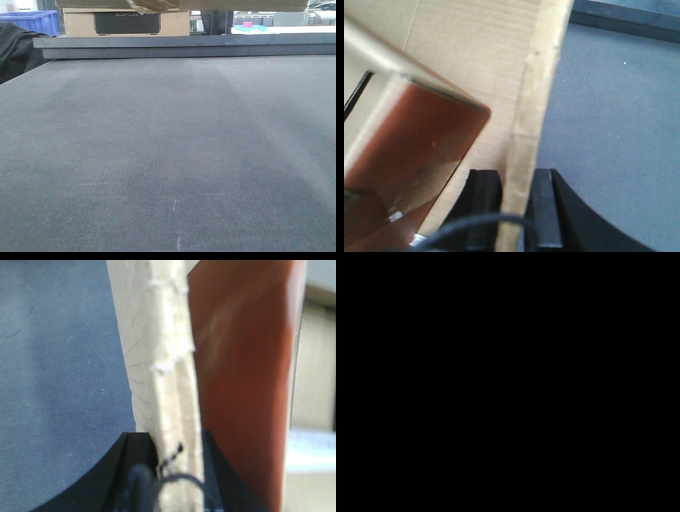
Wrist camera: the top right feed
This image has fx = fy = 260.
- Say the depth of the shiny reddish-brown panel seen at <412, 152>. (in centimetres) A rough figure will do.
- Roughly 13 cm from the viewpoint.
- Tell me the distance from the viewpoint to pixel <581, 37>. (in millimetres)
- Roughly 738 mm from the viewpoint.
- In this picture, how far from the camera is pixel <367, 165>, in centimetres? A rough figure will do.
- 11 cm, roughly.
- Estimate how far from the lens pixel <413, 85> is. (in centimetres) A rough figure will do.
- Depth: 11 cm.
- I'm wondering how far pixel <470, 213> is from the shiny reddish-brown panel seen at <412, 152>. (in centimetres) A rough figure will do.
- ~6 cm
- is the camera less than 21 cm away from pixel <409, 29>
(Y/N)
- N
